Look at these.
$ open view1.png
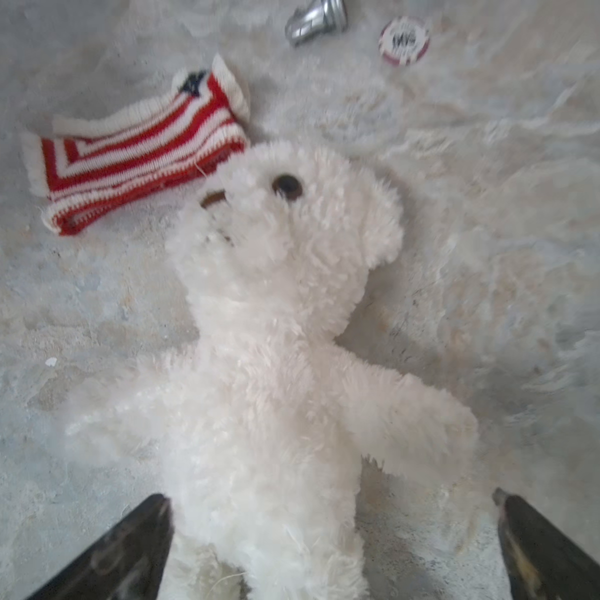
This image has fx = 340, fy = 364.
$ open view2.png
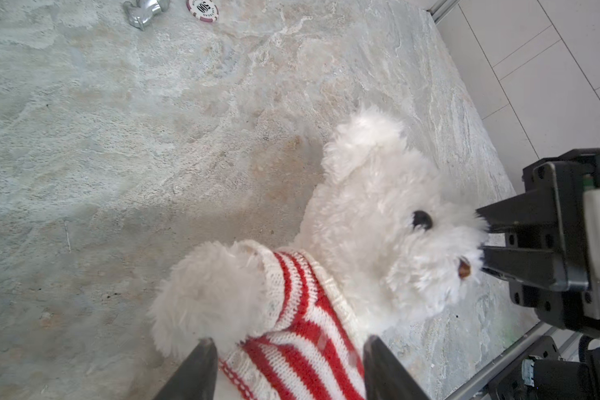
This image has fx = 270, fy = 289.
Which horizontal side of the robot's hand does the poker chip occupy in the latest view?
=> left
